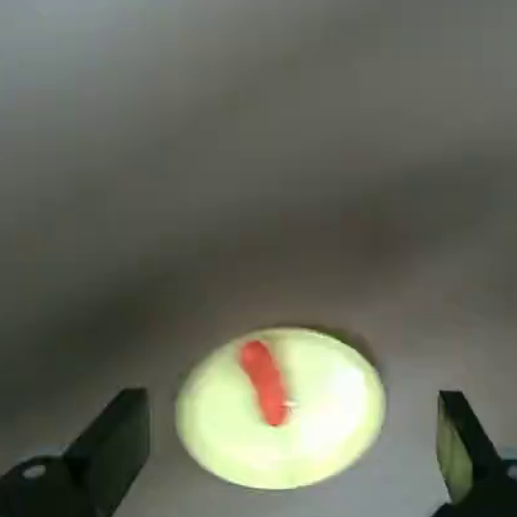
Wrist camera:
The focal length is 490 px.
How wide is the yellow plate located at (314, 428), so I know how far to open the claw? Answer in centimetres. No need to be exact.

19 centimetres

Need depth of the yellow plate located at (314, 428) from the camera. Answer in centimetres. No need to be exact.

48 centimetres

